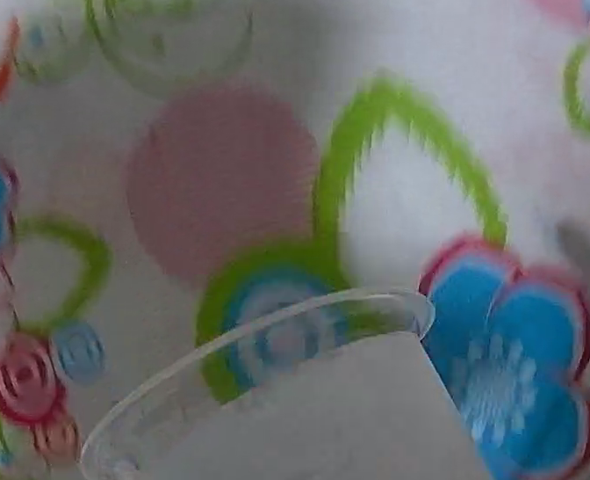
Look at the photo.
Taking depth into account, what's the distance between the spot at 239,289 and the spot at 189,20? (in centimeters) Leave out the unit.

8.7

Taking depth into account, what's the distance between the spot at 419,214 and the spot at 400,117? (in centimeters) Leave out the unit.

3.1

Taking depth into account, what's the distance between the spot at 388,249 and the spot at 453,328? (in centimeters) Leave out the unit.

3.1

